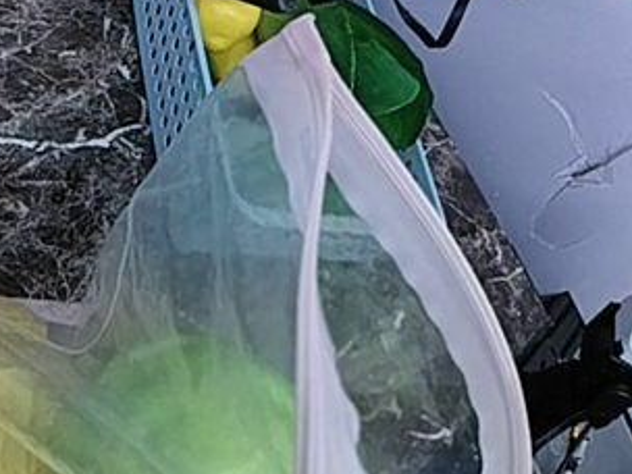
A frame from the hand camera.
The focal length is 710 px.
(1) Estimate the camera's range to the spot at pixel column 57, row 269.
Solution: approx. 15.9 inches
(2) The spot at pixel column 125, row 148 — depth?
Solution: approx. 18.8 inches
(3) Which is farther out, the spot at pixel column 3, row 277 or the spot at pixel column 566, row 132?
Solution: the spot at pixel column 566, row 132
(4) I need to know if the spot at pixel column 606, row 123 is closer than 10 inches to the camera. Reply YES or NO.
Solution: NO
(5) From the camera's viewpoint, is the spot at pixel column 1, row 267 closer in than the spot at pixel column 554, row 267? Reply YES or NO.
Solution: YES
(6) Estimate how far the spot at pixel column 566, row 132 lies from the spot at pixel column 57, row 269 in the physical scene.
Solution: approx. 23.9 inches
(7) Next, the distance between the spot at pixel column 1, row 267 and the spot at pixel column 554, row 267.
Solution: approx. 26.2 inches
